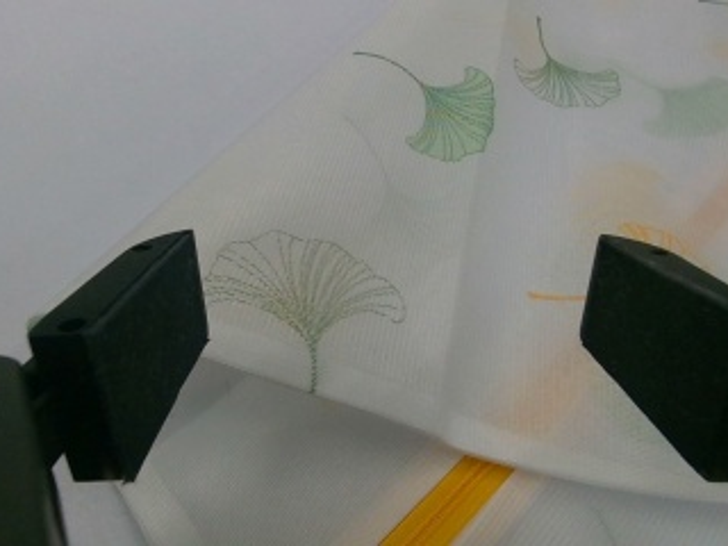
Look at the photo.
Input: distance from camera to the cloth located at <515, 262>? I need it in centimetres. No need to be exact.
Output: Approximately 18 centimetres.
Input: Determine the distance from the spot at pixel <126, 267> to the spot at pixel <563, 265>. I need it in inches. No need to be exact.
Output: It's about 6 inches.
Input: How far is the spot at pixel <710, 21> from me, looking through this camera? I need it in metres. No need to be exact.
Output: Looks like 0.26 metres.
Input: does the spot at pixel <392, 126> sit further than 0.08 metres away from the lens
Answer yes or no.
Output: Yes
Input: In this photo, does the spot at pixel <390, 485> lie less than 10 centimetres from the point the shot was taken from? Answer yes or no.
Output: No
